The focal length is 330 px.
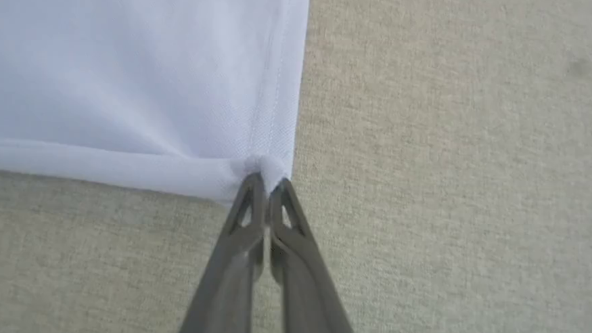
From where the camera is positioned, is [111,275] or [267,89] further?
[267,89]

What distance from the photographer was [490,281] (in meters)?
0.160

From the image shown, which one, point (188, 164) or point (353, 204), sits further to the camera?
point (353, 204)

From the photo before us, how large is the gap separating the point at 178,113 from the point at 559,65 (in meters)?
0.220

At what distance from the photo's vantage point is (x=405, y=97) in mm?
175

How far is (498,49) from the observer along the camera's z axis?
20.1 cm

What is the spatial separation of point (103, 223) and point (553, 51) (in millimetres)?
263

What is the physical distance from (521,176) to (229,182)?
0.478ft

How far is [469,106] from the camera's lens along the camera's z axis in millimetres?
182

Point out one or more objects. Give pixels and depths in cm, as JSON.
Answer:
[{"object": "garment", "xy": [57, 32], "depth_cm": 13.7}]

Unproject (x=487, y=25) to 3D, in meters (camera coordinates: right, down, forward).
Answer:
(0.112, -0.083, 0.205)

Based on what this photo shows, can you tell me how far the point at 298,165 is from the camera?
0.151 m

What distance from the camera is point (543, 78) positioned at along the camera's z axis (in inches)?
7.99

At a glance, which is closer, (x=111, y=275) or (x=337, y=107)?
(x=111, y=275)

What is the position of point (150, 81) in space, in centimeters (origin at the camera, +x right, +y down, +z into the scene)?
(-6.5, -3.8, 14.1)

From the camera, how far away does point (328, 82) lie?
16.7 cm

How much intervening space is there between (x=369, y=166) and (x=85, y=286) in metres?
0.131

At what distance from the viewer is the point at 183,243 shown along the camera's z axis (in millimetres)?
135
